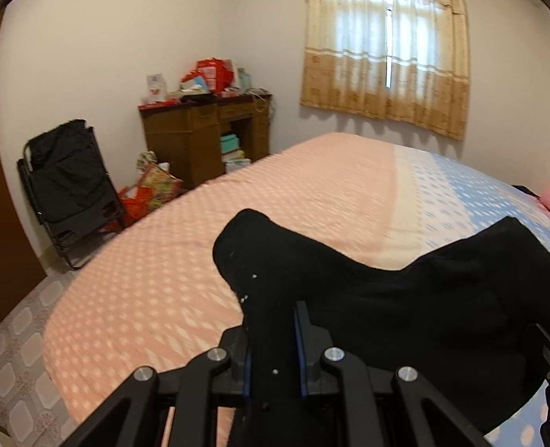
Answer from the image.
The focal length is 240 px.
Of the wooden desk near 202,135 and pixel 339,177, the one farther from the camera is the wooden desk near 202,135.
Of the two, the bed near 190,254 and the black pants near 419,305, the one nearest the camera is the black pants.
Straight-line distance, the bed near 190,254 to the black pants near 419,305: 28.3cm.
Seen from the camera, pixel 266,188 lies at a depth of 52.5cm.
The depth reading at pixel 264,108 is 213.4cm.
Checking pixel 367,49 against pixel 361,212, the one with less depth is pixel 361,212.
